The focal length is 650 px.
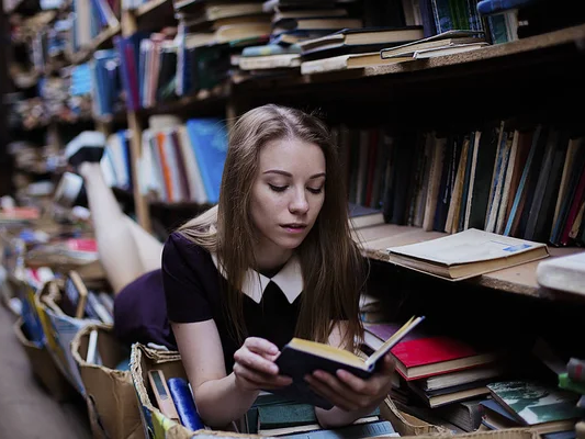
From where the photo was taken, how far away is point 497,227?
1.31 metres

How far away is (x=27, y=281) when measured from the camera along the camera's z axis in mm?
2097

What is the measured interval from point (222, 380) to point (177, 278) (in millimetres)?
225

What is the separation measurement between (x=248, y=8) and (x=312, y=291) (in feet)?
3.15

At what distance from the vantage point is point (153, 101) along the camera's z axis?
2.55 metres

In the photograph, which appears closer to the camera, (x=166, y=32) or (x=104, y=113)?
(x=166, y=32)

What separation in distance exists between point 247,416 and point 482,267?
51cm

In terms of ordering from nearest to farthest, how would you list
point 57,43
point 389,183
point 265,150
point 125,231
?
point 265,150, point 389,183, point 125,231, point 57,43

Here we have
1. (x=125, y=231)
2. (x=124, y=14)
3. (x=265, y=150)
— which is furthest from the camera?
(x=124, y=14)

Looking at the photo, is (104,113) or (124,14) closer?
(124,14)

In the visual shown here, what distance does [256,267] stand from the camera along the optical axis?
1.21 m

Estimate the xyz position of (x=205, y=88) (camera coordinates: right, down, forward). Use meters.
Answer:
(-0.27, -0.41, 2.05)

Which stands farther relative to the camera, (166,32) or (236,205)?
(166,32)

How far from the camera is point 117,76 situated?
9.80 feet

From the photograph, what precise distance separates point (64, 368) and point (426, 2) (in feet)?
4.36

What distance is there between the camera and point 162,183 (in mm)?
2476

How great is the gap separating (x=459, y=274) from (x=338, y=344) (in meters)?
0.29

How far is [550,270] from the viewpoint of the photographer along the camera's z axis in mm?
924

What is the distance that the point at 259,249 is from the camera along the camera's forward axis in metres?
1.22

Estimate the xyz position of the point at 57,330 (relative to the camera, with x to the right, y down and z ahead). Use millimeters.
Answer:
(-620, 294, 1700)

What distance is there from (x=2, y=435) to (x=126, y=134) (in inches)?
64.7

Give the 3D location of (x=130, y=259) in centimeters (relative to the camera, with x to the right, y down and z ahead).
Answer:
(-51, 13, 205)

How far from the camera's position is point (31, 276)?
2.32m
